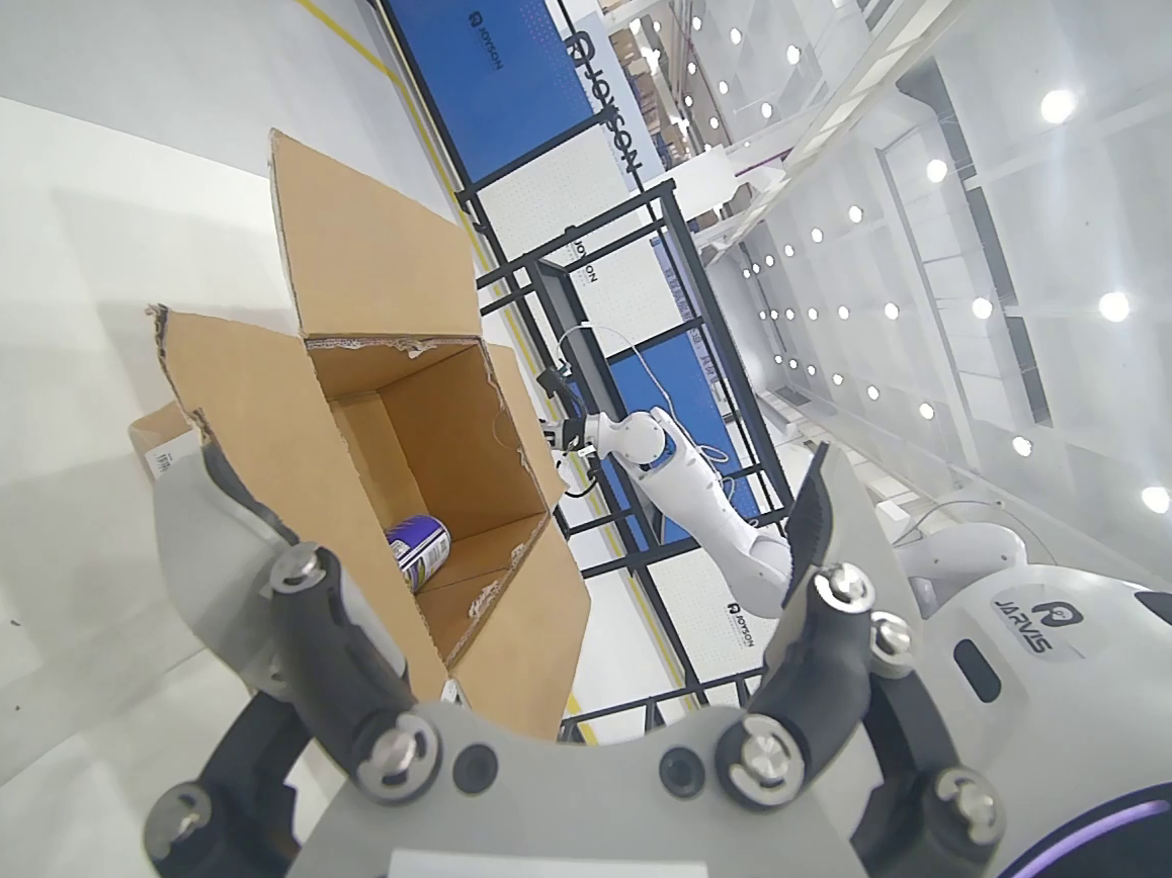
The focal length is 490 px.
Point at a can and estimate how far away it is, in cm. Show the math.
Position in the image: (422, 543)
Endpoints: (407, 518), (434, 571)
Size in pixels = √((434 − 407)² + (571 − 518)²) = 59 px
True size ≈ 6.1 cm
Depth = focal length × true size / size in pixels = 490 × 6.1 / 59 = 50.7 cm
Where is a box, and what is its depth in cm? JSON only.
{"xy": [359, 421], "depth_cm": 56.0}
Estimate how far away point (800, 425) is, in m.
6.033
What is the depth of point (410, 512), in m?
0.591
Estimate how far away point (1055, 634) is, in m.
0.356
